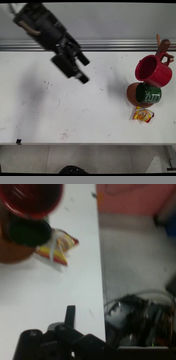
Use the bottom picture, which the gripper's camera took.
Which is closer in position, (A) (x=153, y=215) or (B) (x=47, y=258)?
(B) (x=47, y=258)

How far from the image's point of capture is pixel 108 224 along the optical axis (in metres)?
1.38

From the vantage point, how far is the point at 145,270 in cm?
129.5

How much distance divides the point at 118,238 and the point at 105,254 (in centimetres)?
16.3

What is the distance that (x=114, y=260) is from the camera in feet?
4.17

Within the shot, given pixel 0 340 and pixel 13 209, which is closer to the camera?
pixel 13 209

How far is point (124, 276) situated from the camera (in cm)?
122.9

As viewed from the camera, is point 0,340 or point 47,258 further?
point 47,258

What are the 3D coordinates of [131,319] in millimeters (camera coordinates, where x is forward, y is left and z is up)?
(913, -176, -195)

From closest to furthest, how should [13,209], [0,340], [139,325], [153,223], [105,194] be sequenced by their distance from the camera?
[13,209] → [0,340] → [139,325] → [105,194] → [153,223]

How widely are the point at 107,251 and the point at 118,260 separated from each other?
80 mm

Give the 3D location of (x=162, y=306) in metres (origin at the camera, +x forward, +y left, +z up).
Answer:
(0.819, -0.274, -0.127)

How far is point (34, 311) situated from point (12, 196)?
24.1 cm

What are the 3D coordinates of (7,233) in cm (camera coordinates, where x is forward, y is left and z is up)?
(50.6, 18.3, 8.8)

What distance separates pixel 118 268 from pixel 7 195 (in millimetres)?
943

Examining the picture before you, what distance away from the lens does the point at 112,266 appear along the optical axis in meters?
1.24

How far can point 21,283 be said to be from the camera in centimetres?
50.9

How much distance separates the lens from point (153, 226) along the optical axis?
1.47 meters

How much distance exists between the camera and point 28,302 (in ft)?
1.62

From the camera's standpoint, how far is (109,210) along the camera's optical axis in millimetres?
1414

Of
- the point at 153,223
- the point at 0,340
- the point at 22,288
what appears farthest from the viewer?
the point at 153,223

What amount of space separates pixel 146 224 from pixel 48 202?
1.18 m

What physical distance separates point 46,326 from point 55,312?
0.123 feet
